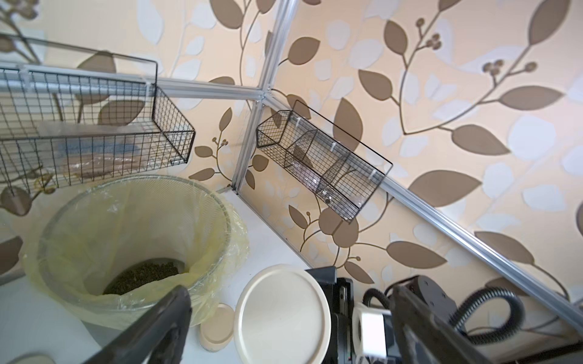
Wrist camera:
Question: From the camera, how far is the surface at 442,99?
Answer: 18.6 in

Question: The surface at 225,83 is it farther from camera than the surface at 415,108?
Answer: yes

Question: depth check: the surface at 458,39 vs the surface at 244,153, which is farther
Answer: the surface at 244,153

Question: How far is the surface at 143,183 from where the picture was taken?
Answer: 16.5 in

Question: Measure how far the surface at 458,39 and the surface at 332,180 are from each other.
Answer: 16.5 in

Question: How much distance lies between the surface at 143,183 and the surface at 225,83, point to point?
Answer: 14.1 in

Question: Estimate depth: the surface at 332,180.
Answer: 25.4 in

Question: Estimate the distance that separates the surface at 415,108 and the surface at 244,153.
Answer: 24.2 in

